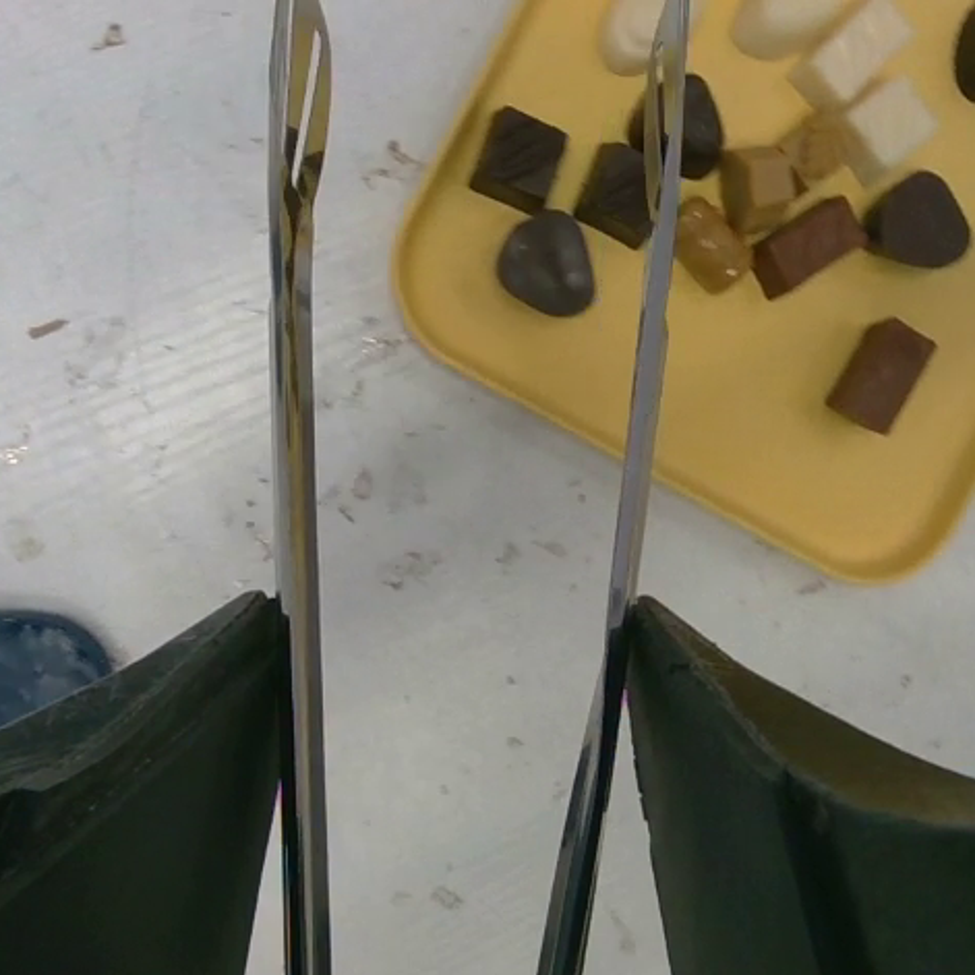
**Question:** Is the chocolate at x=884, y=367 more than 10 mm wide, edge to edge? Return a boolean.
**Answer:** True

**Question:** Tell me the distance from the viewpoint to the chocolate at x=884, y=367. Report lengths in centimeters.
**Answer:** 30.2 cm

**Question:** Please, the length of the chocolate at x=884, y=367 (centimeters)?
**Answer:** 3.6 cm

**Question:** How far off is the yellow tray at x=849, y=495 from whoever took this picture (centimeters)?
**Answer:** 32.4 cm

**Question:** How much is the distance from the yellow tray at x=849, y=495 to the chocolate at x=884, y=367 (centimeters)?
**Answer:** 4.8 cm

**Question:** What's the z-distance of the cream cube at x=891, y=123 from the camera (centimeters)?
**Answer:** 29.3 cm

